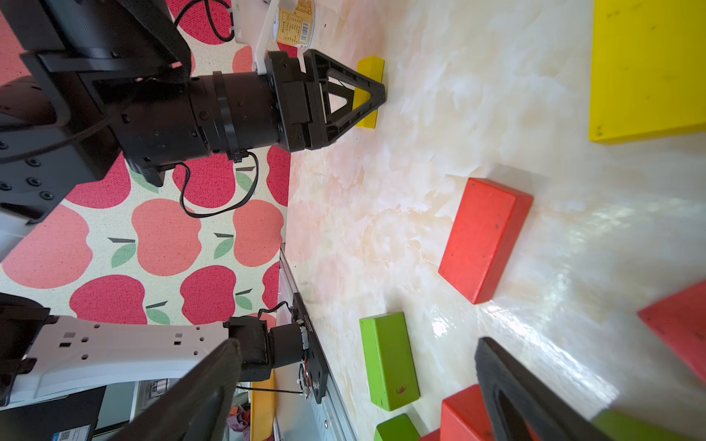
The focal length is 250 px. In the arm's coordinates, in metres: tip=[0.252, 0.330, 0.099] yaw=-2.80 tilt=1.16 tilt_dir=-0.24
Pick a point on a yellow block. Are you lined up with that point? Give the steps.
Yellow block: at (633, 28)
Where the gripper would land if it went straight down: (500, 317)
Offset right in the picture ≈ 0.060 m
Offset up in the picture ≈ 0.108 m
Picture right, in the arm's axes = (cos(yaw), sin(yaw)) = (cos(-2.80), sin(-2.80)) = (-0.942, -0.335)
Picture up, in the arm's axes = (-sin(yaw), cos(yaw)) = (0.335, -0.942)
Move = offset right * picture right + offset up * picture up = 0.060 * (-0.942, -0.335) + 0.108 * (0.335, -0.942) = (-0.020, -0.122) m
Goal = tip + move = (0.252, 0.330) + (-0.020, -0.122) = (0.232, 0.208) m
Distance to move = sqrt((-0.020)^2 + (-0.122)^2) = 0.124 m
Lined up (within 0.02 m)? 0.124 >= 0.02, so no
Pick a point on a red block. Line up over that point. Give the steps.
Red block: at (494, 208)
Where the gripper would land if it went straight down: (500, 317)
Offset right in the picture ≈ 0.009 m, after correcting for the viewing angle (in raw pixels, the point is left of the landing spot)
Offset up in the picture ≈ 0.055 m
Picture right, in the arm's axes = (cos(yaw), sin(yaw)) = (cos(-2.80), sin(-2.80)) = (-0.942, -0.335)
Picture up, in the arm's axes = (-sin(yaw), cos(yaw)) = (0.335, -0.942)
Move = offset right * picture right + offset up * picture up = 0.009 * (-0.942, -0.335) + 0.055 * (0.335, -0.942) = (0.010, -0.055) m
Goal = tip + move = (0.252, 0.330) + (0.010, -0.055) = (0.262, 0.275) m
Distance to move = sqrt(0.010^2 + (-0.055)^2) = 0.056 m
Already lined up (within 0.02 m)? 0.056 >= 0.02, so no
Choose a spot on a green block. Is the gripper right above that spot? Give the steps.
Green block: at (393, 384)
Where the gripper would land if it went straight down: (500, 317)
Offset right in the picture ≈ -0.073 m
Offset up in the picture ≈ -0.064 m
Picture right, in the arm's axes = (cos(yaw), sin(yaw)) = (cos(-2.80), sin(-2.80)) = (-0.942, -0.335)
Picture up, in the arm's axes = (-sin(yaw), cos(yaw)) = (0.335, -0.942)
Move = offset right * picture right + offset up * picture up = -0.073 * (-0.942, -0.335) + (-0.064) * (0.335, -0.942) = (0.047, 0.085) m
Goal = tip + move = (0.252, 0.330) + (0.047, 0.085) = (0.299, 0.415) m
Distance to move = sqrt(0.047^2 + 0.085^2) = 0.097 m
Lined up (within 0.02 m)? 0.097 >= 0.02, so no
